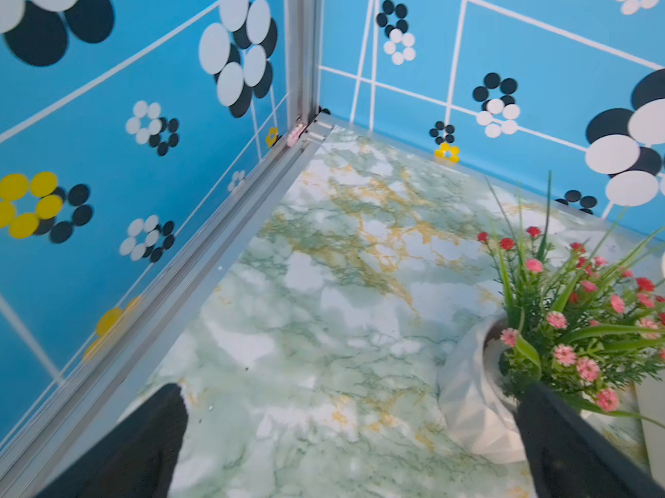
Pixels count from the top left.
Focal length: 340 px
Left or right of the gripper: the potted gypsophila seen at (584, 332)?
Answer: right
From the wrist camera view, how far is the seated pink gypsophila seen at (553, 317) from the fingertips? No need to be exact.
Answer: around 152 mm
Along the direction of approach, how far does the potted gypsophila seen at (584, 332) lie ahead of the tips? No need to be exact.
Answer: around 82 mm
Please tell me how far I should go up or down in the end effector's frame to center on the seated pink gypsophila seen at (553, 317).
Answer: 51 mm down
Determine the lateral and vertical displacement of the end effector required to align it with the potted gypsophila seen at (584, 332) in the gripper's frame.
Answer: 135 mm right / 60 mm down
